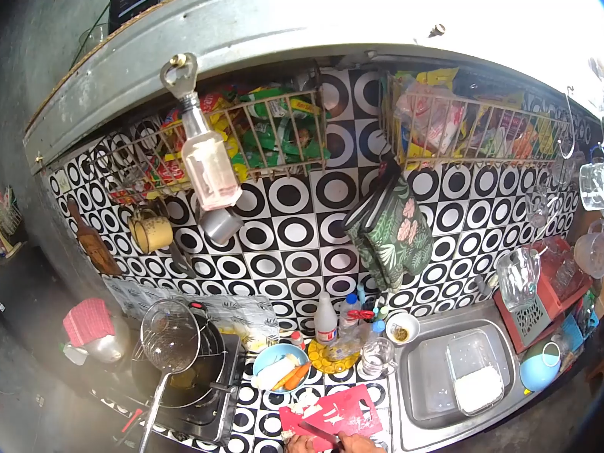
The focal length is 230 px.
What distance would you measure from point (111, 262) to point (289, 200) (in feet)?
2.380

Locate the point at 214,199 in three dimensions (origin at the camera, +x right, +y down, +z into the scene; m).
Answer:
(-0.064, -0.019, 0.162)

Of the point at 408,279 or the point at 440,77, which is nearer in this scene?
the point at 440,77

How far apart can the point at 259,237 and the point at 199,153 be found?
0.402 m

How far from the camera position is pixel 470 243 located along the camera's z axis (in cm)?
54.3

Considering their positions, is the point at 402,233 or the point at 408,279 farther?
the point at 408,279

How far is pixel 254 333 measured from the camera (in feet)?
2.564

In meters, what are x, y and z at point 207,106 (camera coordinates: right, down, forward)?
(-0.115, -0.147, 0.242)

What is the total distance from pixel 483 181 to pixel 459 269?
0.981 feet

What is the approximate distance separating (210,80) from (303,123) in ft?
0.723

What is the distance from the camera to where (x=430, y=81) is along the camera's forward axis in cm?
22.1

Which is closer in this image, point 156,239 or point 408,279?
point 156,239

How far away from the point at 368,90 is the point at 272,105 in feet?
0.713

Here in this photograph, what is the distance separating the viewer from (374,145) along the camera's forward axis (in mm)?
419

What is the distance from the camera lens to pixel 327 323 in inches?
25.49

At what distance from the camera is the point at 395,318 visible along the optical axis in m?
0.717

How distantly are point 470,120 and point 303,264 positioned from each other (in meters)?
0.504

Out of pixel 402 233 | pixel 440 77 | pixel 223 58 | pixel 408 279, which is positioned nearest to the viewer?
pixel 223 58

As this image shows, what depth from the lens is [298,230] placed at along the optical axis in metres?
0.546

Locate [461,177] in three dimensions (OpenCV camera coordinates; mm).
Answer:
(371, -108, 437)

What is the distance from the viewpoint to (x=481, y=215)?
0.487m

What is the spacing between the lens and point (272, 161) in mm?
305

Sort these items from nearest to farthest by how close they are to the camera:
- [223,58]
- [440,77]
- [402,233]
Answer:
[223,58] → [440,77] → [402,233]
